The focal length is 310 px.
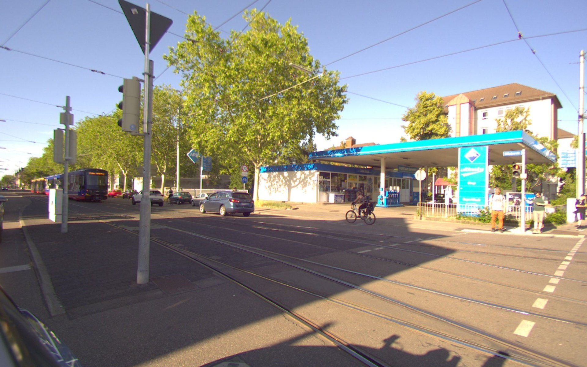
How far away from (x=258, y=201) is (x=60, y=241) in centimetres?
949

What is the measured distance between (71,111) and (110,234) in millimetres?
4391

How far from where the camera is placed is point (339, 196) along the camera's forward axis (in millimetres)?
31070

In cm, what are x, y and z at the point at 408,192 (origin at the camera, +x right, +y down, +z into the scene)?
(1714, 139, 4374)

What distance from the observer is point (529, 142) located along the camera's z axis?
19.7 meters

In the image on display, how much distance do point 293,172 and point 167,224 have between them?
20379 millimetres

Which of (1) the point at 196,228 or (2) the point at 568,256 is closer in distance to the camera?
(2) the point at 568,256

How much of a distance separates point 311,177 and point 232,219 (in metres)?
15.5

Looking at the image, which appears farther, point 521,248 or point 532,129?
point 532,129

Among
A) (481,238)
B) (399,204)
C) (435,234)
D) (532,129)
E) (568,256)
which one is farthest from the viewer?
(532,129)

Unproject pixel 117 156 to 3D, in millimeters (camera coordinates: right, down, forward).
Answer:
(-29479, -4371, 52496)

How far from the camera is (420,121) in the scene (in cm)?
5480

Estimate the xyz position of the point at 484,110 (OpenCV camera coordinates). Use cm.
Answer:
(3591, -1277, 5612)

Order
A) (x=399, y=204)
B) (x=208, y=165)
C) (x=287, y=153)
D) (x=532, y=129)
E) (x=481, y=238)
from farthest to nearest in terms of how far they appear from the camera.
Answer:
(x=287, y=153) > (x=532, y=129) > (x=208, y=165) > (x=399, y=204) > (x=481, y=238)

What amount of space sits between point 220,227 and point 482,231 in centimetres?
1116

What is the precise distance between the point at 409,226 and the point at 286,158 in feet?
175

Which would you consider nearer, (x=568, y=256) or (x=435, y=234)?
(x=568, y=256)

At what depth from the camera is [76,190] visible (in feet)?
105

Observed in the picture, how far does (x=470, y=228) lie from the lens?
44.9 feet

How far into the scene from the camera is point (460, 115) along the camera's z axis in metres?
54.3

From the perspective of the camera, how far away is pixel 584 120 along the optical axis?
22.1 m

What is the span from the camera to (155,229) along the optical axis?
37.5 ft

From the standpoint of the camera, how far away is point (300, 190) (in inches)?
1246
